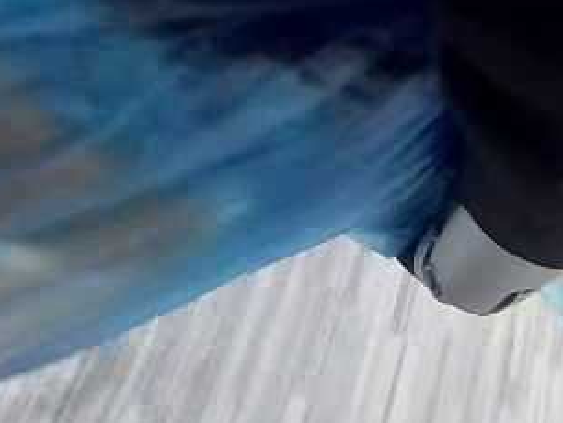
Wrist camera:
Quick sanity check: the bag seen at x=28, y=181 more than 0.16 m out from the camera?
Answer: No.
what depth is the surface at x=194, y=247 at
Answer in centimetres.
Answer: 9.7 cm.
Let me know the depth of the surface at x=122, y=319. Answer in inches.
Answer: 4.2 in.
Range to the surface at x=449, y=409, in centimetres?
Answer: 102.0 cm.
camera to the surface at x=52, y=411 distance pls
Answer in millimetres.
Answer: 645 mm.
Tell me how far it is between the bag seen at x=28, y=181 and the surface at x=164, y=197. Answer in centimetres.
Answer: 2.1 cm.
